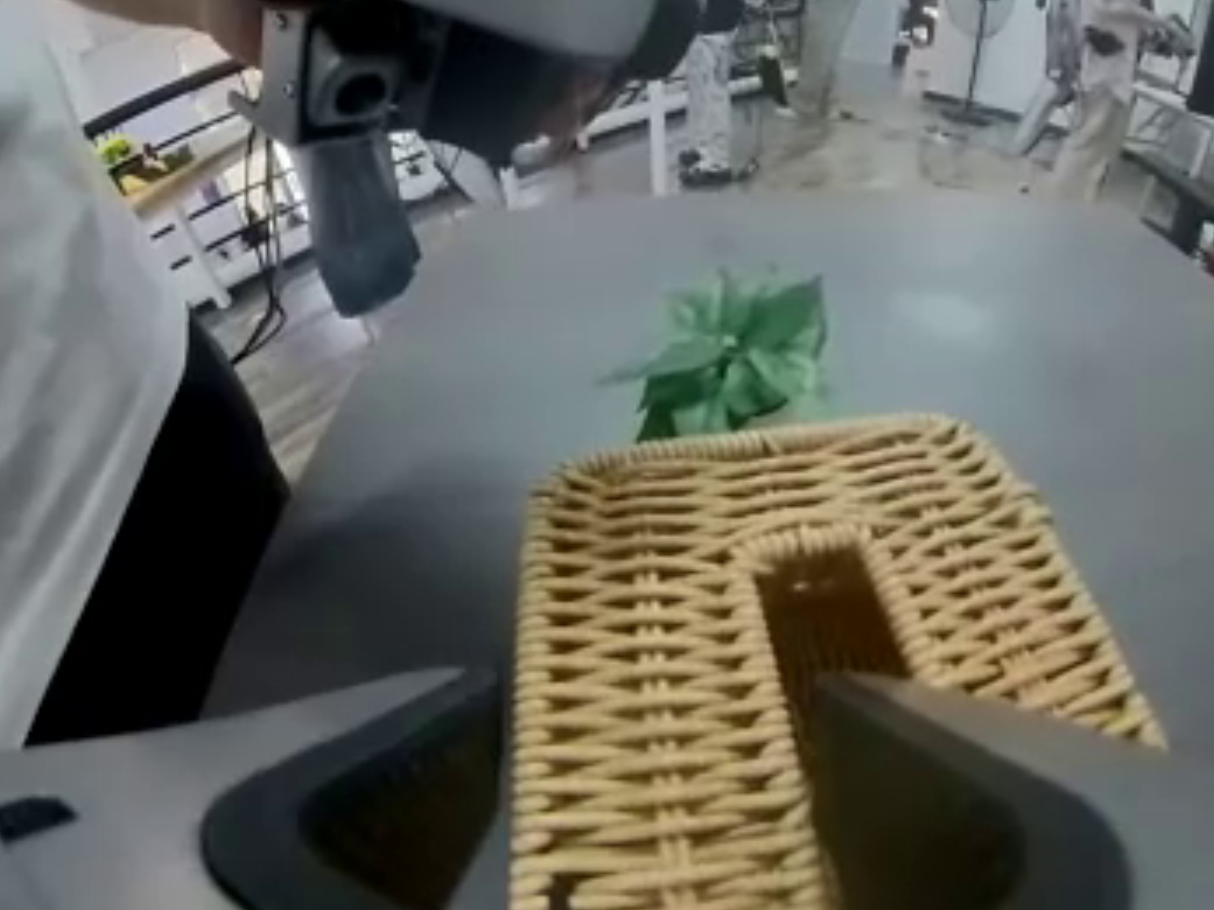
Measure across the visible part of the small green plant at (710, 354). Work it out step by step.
True size ≈ 8.6 cm
Edge pixels: (629, 364), (828, 342)
Size in the image = √((828 − 629)² + (364 − 342)²) = 200 px
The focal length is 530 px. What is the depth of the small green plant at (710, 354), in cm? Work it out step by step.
Depth = focal length × true size / size in the image = 530 × 8.6 / 200 = 22.8 cm
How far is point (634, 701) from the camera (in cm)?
9.5
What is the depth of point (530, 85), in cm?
14.5
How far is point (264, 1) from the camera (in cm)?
11.8
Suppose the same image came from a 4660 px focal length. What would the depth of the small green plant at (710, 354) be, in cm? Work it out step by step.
Depth = focal length × true size / size in the image = 4660 × 8.6 / 200 = 200.4 cm
